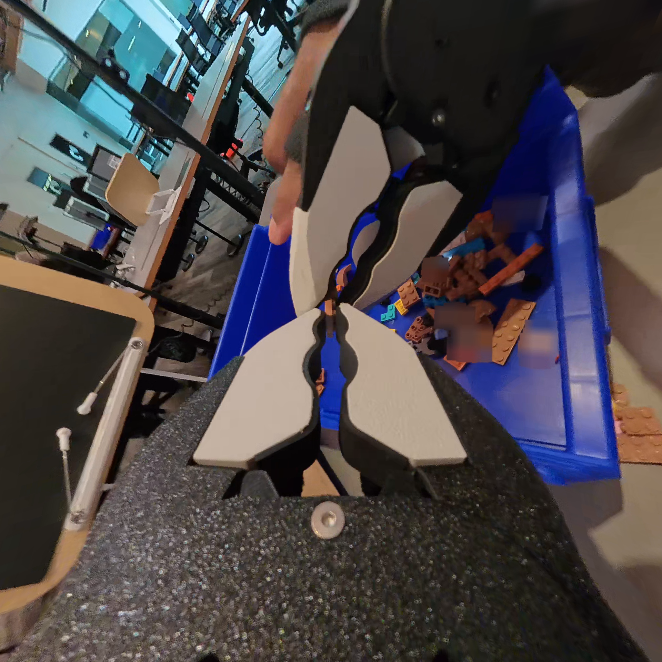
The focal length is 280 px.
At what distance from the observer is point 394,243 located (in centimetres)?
13.4

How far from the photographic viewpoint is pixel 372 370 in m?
0.09

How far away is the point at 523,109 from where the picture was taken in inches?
4.56

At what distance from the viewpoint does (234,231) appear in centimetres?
289.0

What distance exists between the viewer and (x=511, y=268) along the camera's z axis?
20.3 cm

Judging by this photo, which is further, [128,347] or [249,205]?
[249,205]

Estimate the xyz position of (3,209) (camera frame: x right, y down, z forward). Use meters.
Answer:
(-1.285, -0.478, 1.090)

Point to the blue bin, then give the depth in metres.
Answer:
[573, 358], 0.134 metres

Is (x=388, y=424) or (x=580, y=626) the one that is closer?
(x=580, y=626)

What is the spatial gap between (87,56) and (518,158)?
2.147 ft

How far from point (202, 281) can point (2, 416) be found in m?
2.96

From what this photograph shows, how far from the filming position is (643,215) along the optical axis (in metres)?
0.21

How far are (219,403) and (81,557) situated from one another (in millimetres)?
37

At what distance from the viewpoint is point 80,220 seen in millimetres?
2731

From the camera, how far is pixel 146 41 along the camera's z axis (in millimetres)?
4955

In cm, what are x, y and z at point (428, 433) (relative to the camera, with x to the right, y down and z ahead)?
(2.4, 2.6, 6.9)

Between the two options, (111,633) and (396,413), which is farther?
(396,413)

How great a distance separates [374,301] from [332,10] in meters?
0.12
